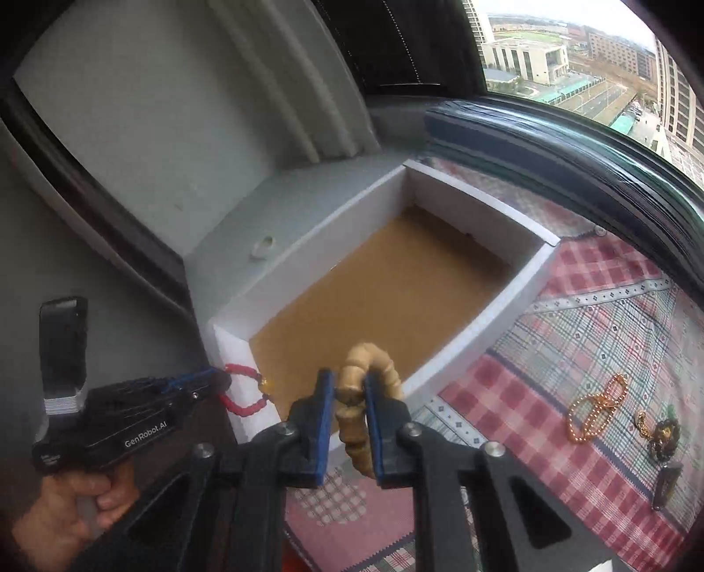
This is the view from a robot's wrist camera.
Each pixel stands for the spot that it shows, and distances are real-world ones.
Measure the spot at pixel (508, 128) to the spot at pixel (417, 439), straight line. A rough figure will do.
56 centimetres.
Give me the depth of the spot at pixel (529, 285). A rough figure will do.
27 centimetres.
camera to the spot at pixel (417, 439) distance pls
A rough figure will do.
7 centimetres.
Does the spot at pixel (343, 273) or the spot at pixel (463, 403) sit farther from the camera?
The spot at pixel (343, 273).
